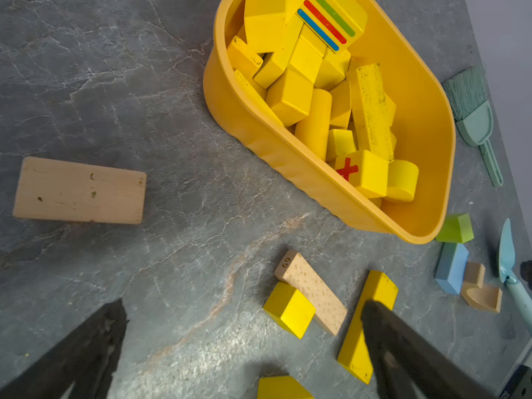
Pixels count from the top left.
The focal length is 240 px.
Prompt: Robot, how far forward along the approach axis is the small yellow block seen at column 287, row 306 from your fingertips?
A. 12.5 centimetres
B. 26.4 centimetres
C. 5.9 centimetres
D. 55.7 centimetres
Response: C

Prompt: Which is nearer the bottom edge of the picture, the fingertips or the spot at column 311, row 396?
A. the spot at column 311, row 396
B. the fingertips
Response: A

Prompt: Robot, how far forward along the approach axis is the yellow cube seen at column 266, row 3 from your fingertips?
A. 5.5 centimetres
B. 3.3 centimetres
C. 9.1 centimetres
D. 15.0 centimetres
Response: D

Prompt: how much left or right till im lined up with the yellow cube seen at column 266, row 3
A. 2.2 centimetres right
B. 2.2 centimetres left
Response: A

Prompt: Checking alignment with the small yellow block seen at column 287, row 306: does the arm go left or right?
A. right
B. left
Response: A

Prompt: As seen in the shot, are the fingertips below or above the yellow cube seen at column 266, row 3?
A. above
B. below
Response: B

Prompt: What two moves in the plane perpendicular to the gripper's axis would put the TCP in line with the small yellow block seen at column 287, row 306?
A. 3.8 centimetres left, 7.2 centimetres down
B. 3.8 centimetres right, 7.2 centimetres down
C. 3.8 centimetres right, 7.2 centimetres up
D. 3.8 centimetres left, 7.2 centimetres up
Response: B

